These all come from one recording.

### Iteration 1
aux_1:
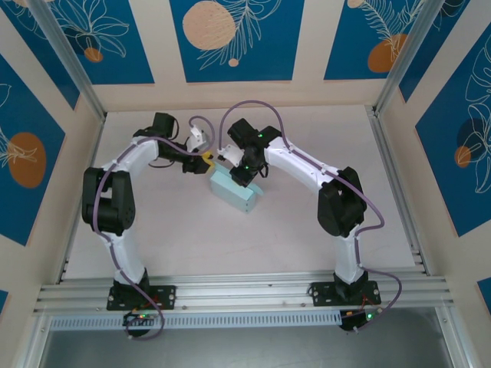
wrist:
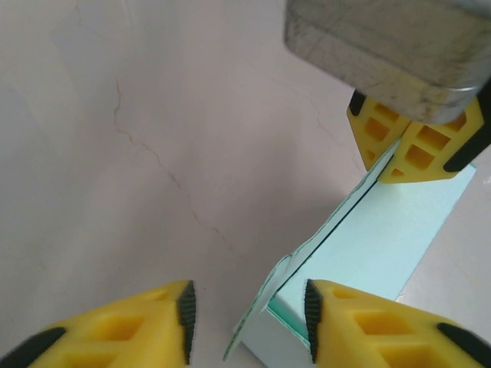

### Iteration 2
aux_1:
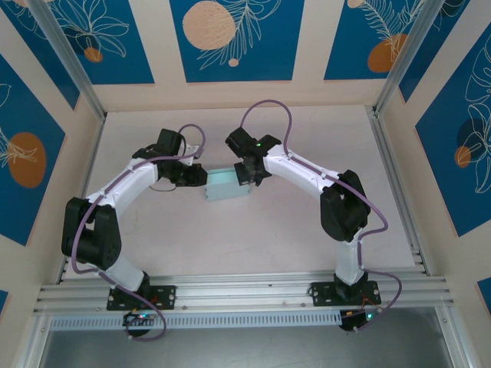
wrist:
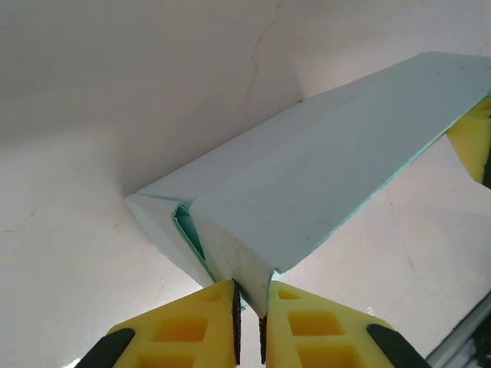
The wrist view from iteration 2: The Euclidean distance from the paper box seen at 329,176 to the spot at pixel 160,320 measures 2 inches.
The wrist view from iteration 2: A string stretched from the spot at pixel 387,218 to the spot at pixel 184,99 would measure 9 inches.
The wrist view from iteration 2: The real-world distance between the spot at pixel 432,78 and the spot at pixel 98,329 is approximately 8 inches.
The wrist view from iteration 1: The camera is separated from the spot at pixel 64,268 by 9 inches.
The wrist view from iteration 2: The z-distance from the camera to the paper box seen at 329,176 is 3 inches.
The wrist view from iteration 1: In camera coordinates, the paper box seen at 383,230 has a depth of 6 inches.
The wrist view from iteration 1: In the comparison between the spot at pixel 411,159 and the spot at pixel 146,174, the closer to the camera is the spot at pixel 411,159.
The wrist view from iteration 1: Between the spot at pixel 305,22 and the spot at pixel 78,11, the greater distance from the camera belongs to the spot at pixel 78,11.
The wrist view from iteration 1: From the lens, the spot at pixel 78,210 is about 9 inches away.
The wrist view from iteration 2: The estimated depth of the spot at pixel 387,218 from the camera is 12 inches.
